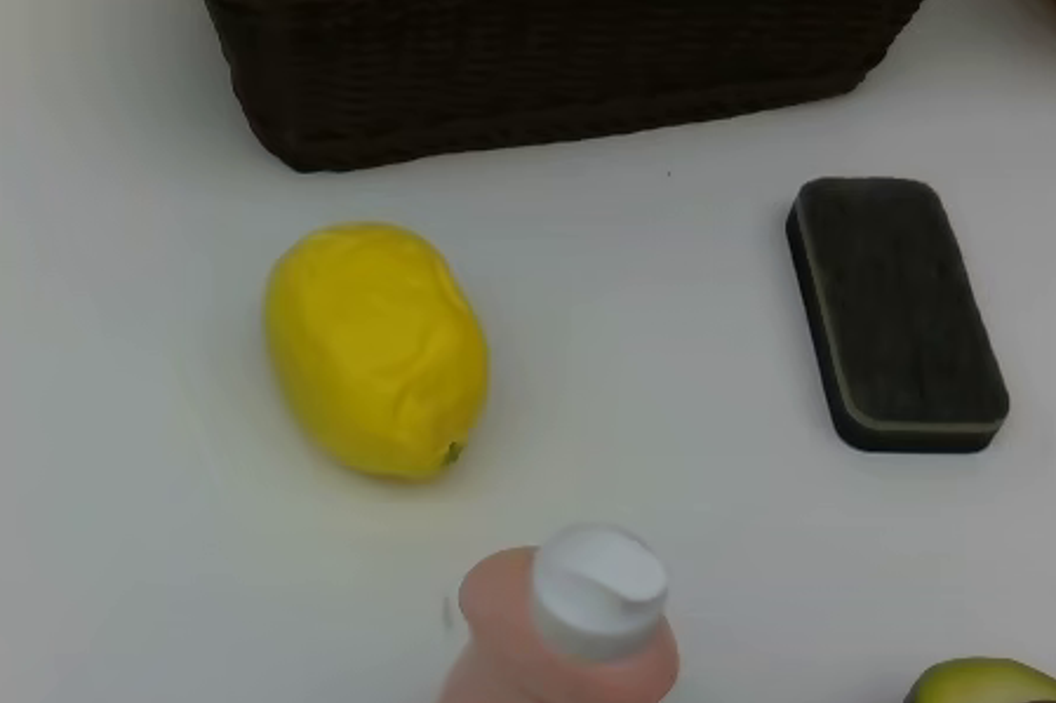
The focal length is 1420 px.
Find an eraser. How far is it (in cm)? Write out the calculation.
Location: (892, 313)
Edge pixels: (812, 336), (972, 297)
Span in pixels = √((972 − 812)² + (336 − 297)²) = 165 px
Physical span ≈ 5.5 cm
Depth = focal length × physical span / span in pixels = 1420 × 5.5 / 165 = 47.3 cm
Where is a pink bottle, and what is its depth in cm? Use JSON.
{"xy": [556, 692], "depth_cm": 33.2}
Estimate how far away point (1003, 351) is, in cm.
46.5
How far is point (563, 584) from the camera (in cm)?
32.0
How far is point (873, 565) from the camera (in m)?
0.414
